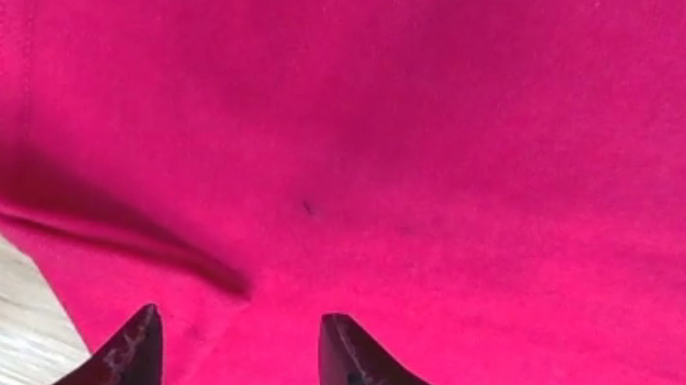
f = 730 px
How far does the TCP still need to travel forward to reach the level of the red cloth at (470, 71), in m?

0.04 meters more.

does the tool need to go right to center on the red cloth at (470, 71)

Yep.

